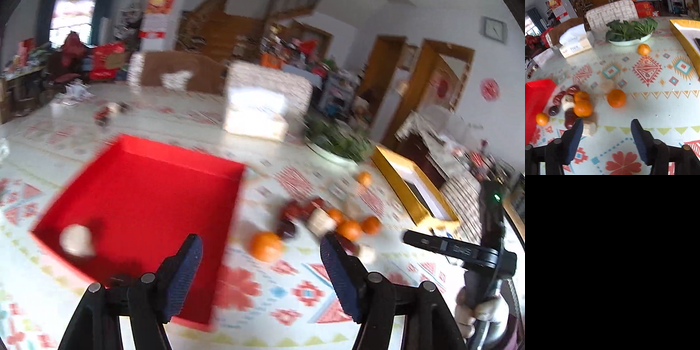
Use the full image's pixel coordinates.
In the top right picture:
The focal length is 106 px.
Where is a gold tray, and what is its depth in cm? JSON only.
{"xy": [685, 46], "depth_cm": 20.9}
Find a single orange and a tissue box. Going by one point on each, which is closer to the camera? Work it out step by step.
Single orange: at (616, 98), depth ≈ 18.2 cm
Tissue box: at (575, 42), depth ≈ 38.1 cm
Compare the depths: 18.2 < 38.1
Closer to the camera: single orange
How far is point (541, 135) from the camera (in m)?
0.225
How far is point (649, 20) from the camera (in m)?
0.262
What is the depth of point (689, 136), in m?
0.117
